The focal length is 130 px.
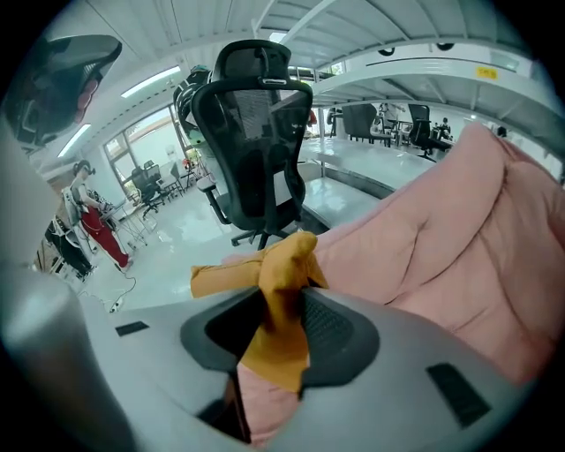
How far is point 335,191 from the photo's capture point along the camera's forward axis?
1321mm

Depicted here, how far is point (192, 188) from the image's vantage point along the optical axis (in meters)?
3.092

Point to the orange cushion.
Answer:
[283,266]

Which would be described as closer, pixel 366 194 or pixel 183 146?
pixel 366 194

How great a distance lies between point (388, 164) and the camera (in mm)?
461

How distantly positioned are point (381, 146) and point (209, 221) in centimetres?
205.5

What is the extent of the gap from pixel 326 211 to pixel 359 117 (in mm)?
965

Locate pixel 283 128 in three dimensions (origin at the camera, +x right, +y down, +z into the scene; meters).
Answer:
(0.002, -0.403, 0.499)

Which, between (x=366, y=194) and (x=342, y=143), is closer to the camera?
(x=342, y=143)

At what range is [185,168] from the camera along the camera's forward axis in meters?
3.411

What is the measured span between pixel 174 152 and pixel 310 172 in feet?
14.104

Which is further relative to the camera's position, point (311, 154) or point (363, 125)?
point (363, 125)

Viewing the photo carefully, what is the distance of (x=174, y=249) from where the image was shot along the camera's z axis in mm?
1377

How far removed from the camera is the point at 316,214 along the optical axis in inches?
42.82

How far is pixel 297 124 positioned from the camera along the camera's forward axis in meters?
0.519

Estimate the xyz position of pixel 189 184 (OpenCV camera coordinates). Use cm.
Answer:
(-273.5, -110.0, 333.0)

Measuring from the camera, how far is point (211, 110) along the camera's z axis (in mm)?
303

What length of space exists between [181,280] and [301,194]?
1341 mm
